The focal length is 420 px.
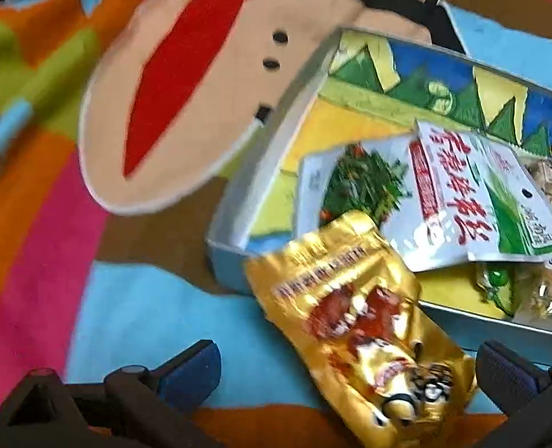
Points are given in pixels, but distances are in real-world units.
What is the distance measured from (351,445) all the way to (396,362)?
37mm

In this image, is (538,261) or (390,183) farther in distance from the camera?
(390,183)

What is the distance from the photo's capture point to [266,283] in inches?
6.26

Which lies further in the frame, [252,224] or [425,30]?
[425,30]

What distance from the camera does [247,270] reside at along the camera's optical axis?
0.540 ft

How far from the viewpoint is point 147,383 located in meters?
0.10

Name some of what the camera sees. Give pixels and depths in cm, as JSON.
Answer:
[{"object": "painted metal tray", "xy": [232, 214], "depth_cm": 19.8}, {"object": "white-and-green packet", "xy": [464, 201], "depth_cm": 19.3}, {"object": "gold snack pouch", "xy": [366, 332], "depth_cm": 14.3}, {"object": "patchwork bedspread", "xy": [28, 201], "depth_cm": 18.5}]

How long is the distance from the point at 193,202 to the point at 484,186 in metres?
0.15

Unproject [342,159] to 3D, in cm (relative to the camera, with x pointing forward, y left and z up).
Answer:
(24.0, -3.8, 3.8)

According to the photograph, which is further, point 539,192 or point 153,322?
point 539,192

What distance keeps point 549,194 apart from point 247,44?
0.24 meters

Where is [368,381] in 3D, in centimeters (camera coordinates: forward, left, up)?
(13.2, -3.0, -5.3)

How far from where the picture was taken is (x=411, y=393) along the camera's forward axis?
0.13 metres

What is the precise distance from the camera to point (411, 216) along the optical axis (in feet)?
0.63

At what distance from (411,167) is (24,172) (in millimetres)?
205

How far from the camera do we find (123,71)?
0.27m

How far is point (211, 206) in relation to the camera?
0.701ft

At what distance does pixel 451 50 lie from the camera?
340 millimetres
